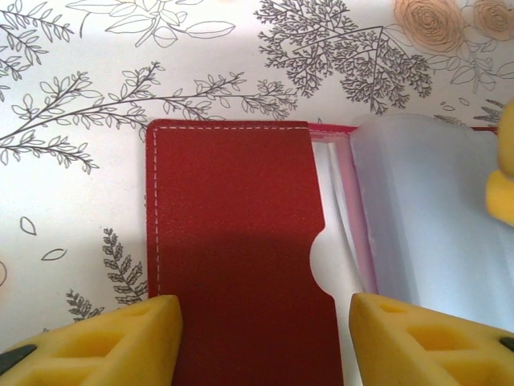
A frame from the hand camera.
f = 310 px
The straight-line distance between the gripper tips and the open red card holder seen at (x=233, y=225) is 28mm.
